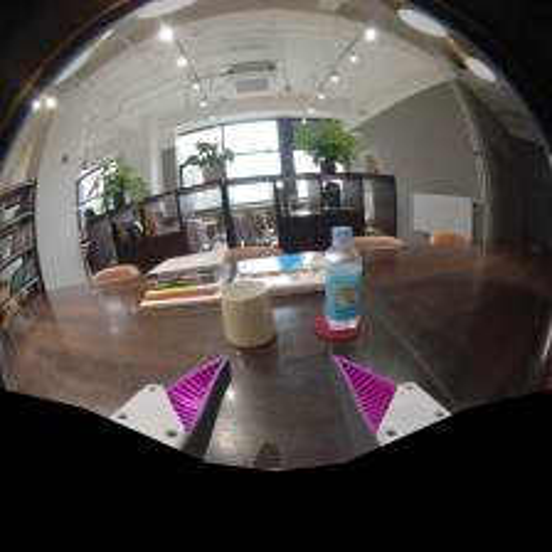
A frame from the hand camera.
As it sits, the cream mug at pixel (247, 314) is 88 millimeters tall.
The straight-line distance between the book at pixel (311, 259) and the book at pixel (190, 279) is 373 millimeters.
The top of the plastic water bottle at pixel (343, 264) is 169 millimeters above the tabletop.
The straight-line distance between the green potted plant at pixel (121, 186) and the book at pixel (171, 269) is 1630 millimeters.
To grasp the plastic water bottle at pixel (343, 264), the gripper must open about 56 millimeters.
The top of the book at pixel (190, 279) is 61 millimeters above the tabletop.
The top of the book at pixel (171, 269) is 79 millimeters above the tabletop.
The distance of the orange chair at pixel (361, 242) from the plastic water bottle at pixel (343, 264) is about 723 millimeters.
